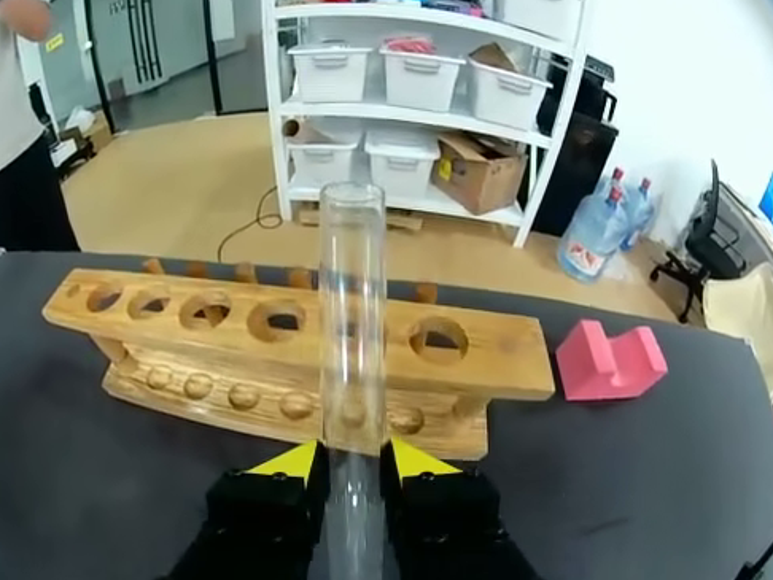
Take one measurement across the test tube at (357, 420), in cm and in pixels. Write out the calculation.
Real size ≈ 1.8 cm
Opposite edges: (323, 420), (384, 420)
Apparent size = 384 - 323 = 61 px
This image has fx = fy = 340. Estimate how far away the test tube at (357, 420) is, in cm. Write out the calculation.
Distance from the camera = focal length * real size / apparent size = 340 * 1.8 / 61 = 10.0 cm
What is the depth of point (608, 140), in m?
1.087
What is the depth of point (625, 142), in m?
1.310
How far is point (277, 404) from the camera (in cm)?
17.1
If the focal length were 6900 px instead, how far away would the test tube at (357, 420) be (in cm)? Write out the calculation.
Distance from the camera = focal length * real size / apparent size = 6900 * 1.8 / 61 = 203.6 cm
